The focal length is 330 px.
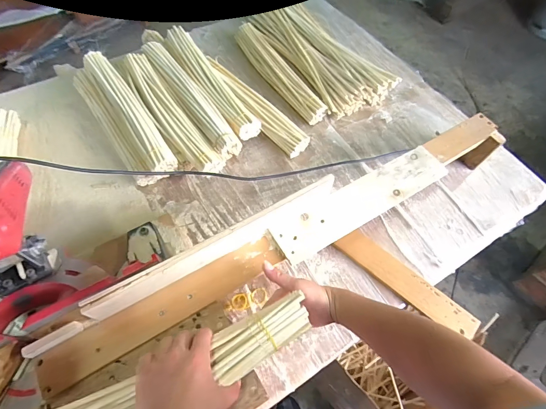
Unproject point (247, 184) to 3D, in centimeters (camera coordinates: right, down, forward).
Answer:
(-5.9, -4.7, 76.1)

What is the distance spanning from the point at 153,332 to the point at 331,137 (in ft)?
1.943

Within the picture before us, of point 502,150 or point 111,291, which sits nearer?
point 111,291

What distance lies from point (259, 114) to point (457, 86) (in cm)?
185.5

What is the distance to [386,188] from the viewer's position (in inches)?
23.97

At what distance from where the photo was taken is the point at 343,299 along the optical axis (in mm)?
475

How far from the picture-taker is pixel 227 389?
39.7cm

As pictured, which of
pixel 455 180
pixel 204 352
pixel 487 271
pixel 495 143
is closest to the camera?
pixel 204 352

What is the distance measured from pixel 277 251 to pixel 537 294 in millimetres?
1383

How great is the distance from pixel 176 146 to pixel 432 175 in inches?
21.03

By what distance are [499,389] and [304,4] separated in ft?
3.591

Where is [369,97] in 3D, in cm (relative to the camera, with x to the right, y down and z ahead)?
(25.3, -28.0, 85.5)

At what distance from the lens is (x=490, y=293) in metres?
1.513

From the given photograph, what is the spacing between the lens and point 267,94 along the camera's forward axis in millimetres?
879

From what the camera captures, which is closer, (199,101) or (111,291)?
(111,291)

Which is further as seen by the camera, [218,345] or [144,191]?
[144,191]

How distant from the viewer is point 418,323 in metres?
0.405

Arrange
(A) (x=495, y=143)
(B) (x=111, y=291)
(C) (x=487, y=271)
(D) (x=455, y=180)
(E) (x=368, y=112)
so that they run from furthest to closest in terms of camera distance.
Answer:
(C) (x=487, y=271), (E) (x=368, y=112), (D) (x=455, y=180), (A) (x=495, y=143), (B) (x=111, y=291)

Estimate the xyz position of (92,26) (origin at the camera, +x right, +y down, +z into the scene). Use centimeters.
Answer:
(-105.6, -103.8, 190.1)

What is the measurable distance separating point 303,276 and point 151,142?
1.388 feet

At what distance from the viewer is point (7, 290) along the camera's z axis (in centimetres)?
50.9

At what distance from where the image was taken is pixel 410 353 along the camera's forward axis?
402 mm

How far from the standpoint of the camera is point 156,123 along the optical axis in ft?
2.376
